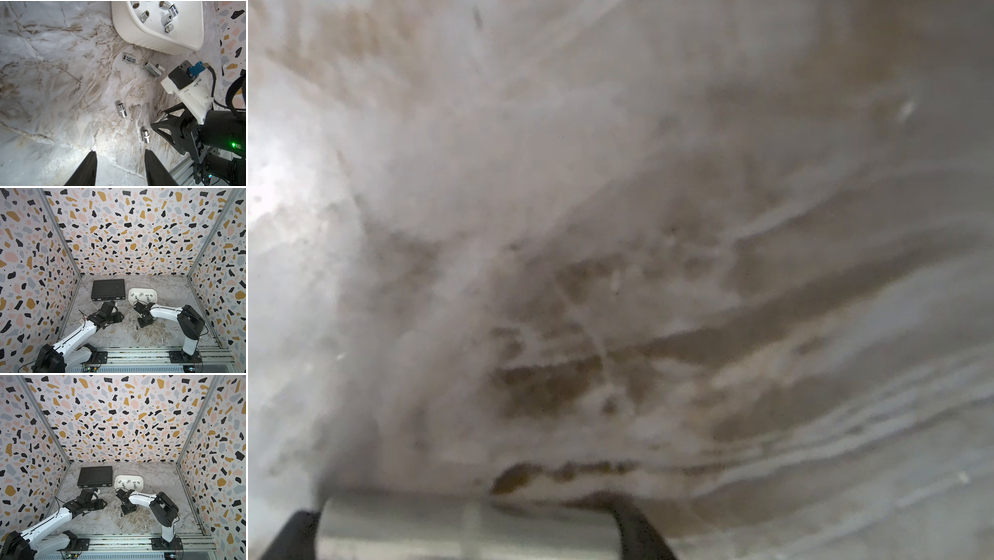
Q1. I'd like the distance from the camera to the spot at pixel (323, 408). Answer in centimetres.
A1. ~8.1cm.

Q2. I'm trying to figure out if the spot at pixel (966, 372) or the spot at pixel (591, 245) is closer to the camera. Which?
A2. The spot at pixel (591, 245).

Q3. depth of the spot at pixel (474, 481)
Answer in centimetres.
A3. ~9.3cm.

Q4. Is the spot at pixel (900, 501) farther from the camera than the spot at pixel (421, 305)?
A4. Yep.

Q5. For this image, determine the depth of the spot at pixel (285, 64). Answer in centimetres.
A5. ~5.6cm.

Q6. Next, the distance between the spot at pixel (474, 481) and the spot at pixel (323, 408). Answer in centimetres.
A6. ~2.8cm.

Q7. The spot at pixel (900, 501) to the spot at pixel (591, 245), how far? Answer in centimetres.
A7. ~7.0cm.

